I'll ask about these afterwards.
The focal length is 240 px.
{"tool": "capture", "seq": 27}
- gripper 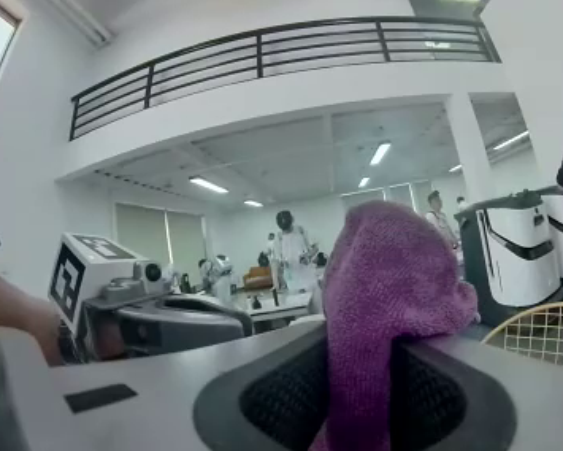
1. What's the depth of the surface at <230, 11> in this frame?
2.89 metres
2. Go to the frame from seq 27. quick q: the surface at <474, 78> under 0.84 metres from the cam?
no
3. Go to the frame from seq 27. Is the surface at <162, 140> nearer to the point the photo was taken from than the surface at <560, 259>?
no
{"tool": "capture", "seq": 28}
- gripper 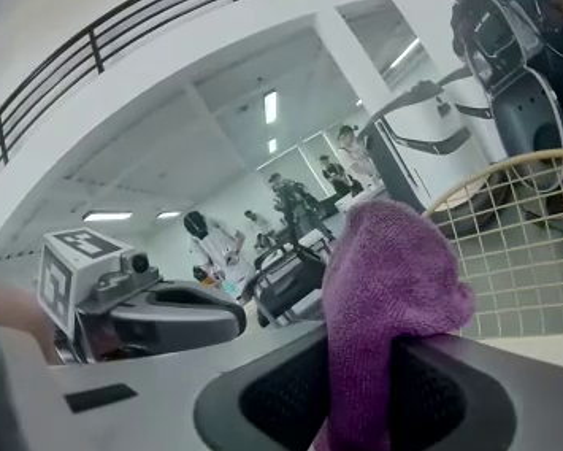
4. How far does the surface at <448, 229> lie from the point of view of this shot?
1.41 metres
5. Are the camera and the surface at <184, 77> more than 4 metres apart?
no
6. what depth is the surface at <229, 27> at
1.95 metres
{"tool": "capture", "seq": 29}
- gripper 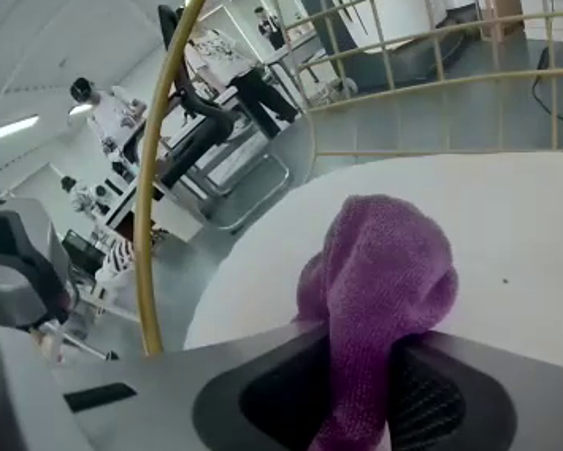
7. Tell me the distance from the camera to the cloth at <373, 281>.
0.08 metres
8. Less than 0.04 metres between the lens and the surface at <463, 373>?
no
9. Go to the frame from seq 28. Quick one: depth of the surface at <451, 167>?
1.22 metres
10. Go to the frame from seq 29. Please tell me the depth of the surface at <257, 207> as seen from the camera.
1.34 metres
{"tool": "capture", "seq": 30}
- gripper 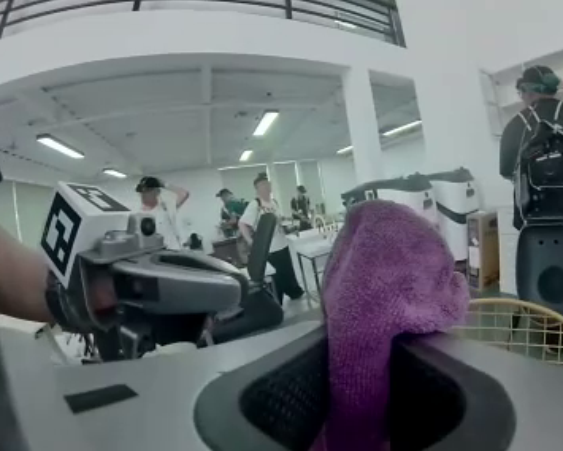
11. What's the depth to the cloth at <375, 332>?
0.08 metres
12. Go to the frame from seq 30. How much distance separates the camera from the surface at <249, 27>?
1.93 metres
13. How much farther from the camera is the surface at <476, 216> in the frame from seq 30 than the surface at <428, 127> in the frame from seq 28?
0.27 metres
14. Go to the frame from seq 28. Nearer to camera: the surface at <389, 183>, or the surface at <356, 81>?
the surface at <389, 183>
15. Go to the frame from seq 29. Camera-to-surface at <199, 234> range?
1.78 metres
